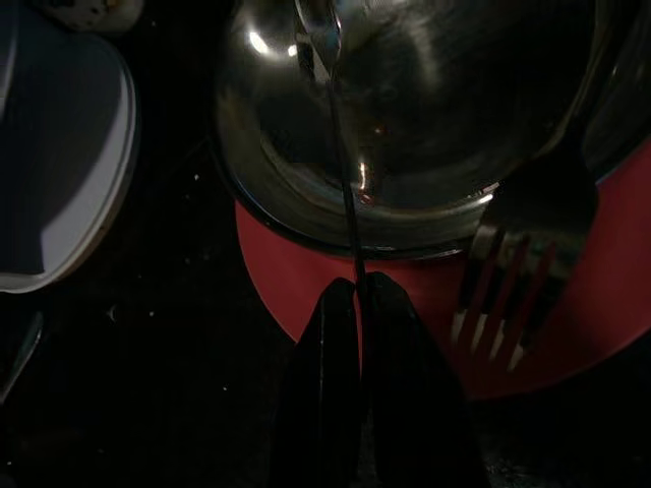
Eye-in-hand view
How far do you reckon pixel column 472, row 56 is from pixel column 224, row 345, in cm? Around 19.1 centimetres.
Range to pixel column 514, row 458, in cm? Around 15.6 centimetres.
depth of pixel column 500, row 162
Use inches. Around 6.2 inches.
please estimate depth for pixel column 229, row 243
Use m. Around 0.250 metres.
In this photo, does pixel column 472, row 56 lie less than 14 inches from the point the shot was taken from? Yep.
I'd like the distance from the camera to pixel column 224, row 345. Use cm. Around 23.4 centimetres.
